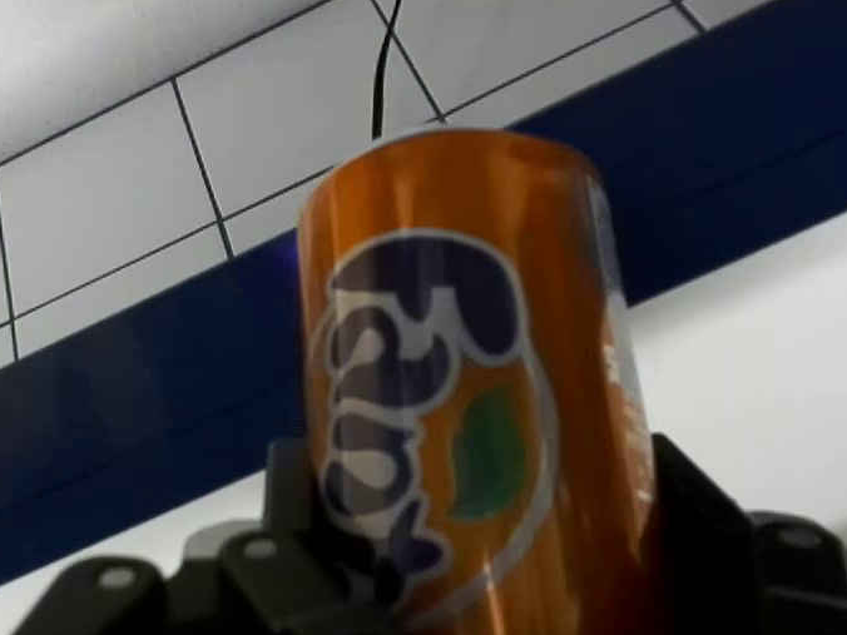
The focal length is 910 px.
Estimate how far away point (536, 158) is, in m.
0.149
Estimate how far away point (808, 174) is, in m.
0.229
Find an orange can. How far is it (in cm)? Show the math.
Pixel: (479, 437)
Opposite edges: (309, 440), (637, 393)
Span in the image = √((637 - 309)² + (440 - 393)²) = 331 px
Actual span ≈ 5.2 cm
Distance from the camera = focal length · actual span / span in the image = 910 · 5.2 / 331 = 14.3 cm
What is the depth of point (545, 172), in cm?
14.9
